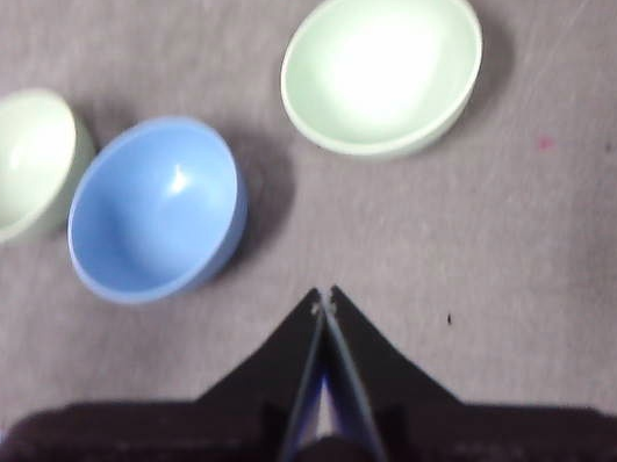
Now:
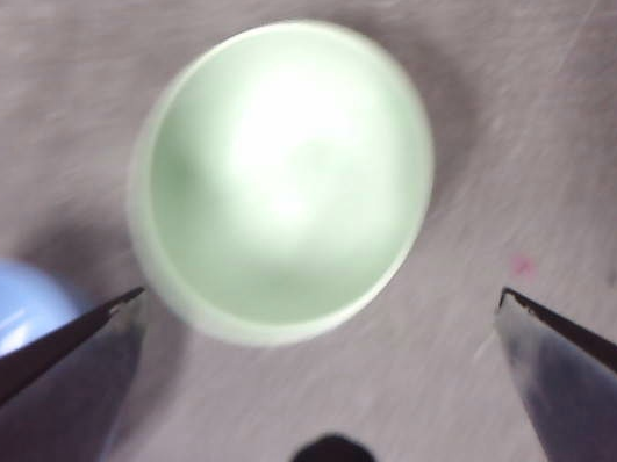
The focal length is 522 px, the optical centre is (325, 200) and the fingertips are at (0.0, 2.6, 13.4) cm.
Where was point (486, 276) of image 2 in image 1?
[518, 150]
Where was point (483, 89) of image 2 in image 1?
[519, 36]
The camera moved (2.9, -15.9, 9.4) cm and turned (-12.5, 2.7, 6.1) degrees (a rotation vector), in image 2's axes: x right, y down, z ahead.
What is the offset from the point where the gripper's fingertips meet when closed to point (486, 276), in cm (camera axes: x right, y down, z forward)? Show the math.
In image 1: (518, 150)
Lens distortion: small
With the camera's turn undone = (518, 150) rotated by (12.5, -2.7, -6.1) degrees = (487, 13)
Shift in y = 13 − 276 = -263 px
Pixels from centre = 13 − 200 = -187 px
Depth = (focal length × move down − pixels from centre × move ahead) ÷ shift = (522 × (-15.9) − (-187) × 9.4) ÷ (-263) = (-8299.8 − (-1757.8)) ÷ (-263) = -6542 ÷ (-263) = 24.9 cm
Right of the camera = (x − centre x) × depth ÷ focal length = (486 − 325) × 24.9 ÷ 522 = 7.7 cm
Down from the camera = (y − centre y) × depth ÷ focal length = (276 − 200) × 24.9 ÷ 522 = 3.6 cm
Offset = (right, down, depth) − fingertips = (7.7, 3.6, 24.9) − (0.0, 2.6, 13.4) = (7.7, 1.0, 11.5) cm
Is that point where the fingertips would close? no
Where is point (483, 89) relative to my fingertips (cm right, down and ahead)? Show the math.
In image 1: (519, 36)
Lens distortion: small
With the camera's turn undone = (519, 36) rotated by (12.5, -2.7, -6.1) degrees = (484, -118)
Shift in y = -118 − 89 = -207 px
Pixels from centre = -118 − 200 = -318 px
Depth = (focal length × move down − pixels from centre × move ahead) ÷ shift = (522 × (-15.9) − (-318) × 9.4) ÷ (-207) = (-8299.8 − (-2989.2)) ÷ (-207) = -5310.6 ÷ (-207) = 25.7 cm
Right of the camera = (x − centre x) × depth ÷ focal length = (483 − 325) × 25.7 ÷ 522 = 7.8 cm
Down from the camera = (y − centre y) × depth ÷ focal length = (89 − 200) × 25.7 ÷ 522 = -5.5 cm
Offset = (right, down, depth) − fingertips = (7.8, -5.5, 25.7) − (0.0, 2.6, 13.4) = (7.8, -8.1, 12.3) cm
Is that point where the fingertips would close? no
